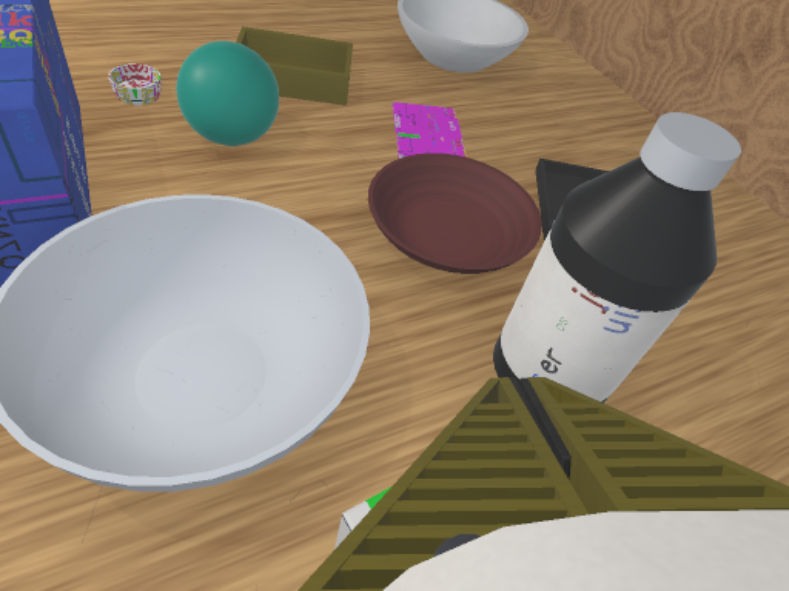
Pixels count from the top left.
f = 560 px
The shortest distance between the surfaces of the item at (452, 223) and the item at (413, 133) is 27 millimetres.
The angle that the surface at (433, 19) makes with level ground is 49°.
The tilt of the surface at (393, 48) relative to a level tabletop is 0°.
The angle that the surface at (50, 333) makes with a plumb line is 34°.
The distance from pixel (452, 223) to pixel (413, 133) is 110 millimetres.
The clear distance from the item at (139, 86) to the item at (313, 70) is 50 millimetres.
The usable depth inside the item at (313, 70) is 21 millimetres.
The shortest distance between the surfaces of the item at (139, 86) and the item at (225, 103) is 38 millimetres.
